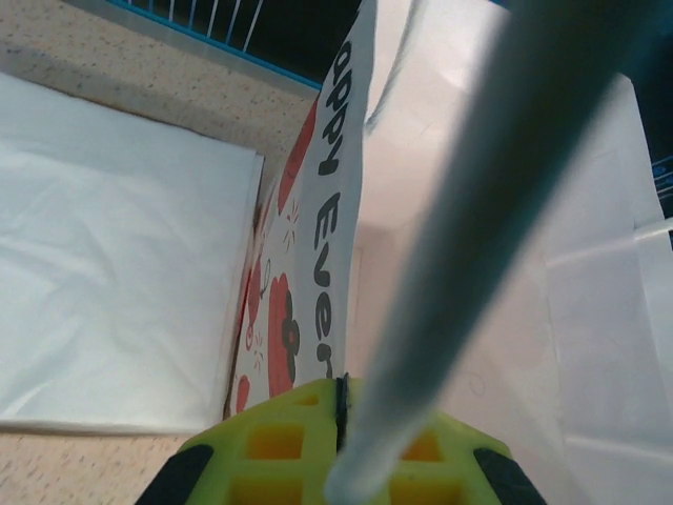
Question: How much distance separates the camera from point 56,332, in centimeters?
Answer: The depth is 23.4cm.

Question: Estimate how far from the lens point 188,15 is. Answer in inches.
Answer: About 15.2in from the camera.

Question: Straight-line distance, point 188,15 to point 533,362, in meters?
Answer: ~0.420m

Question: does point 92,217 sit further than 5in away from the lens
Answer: Yep.

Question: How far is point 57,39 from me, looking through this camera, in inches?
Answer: Looks like 13.3in.

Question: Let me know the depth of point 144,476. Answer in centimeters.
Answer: Its depth is about 28.4cm.

